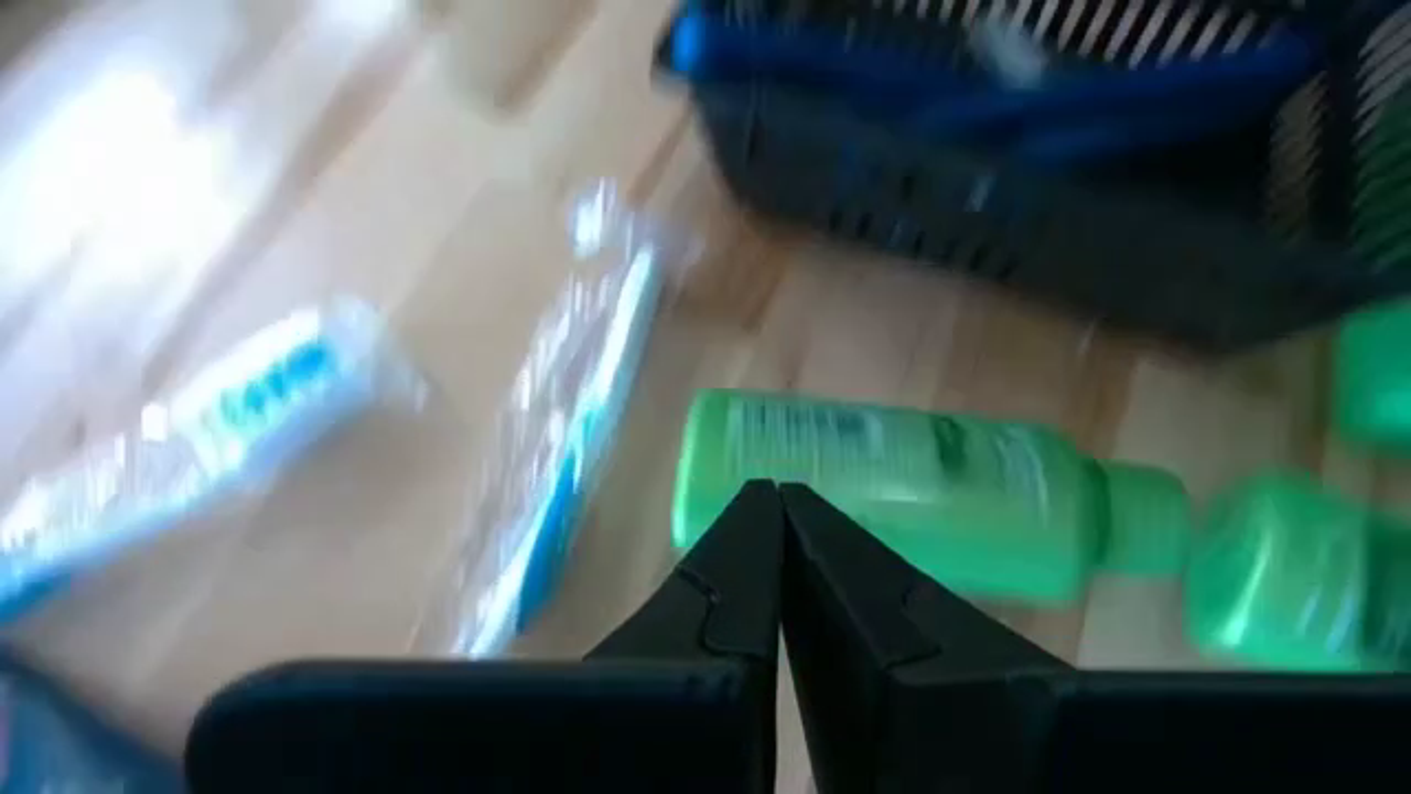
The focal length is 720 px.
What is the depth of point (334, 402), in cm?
16.4
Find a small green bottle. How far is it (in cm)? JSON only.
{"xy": [882, 497], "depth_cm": 13.6}
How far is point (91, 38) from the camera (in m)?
0.227
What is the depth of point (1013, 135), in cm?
17.3
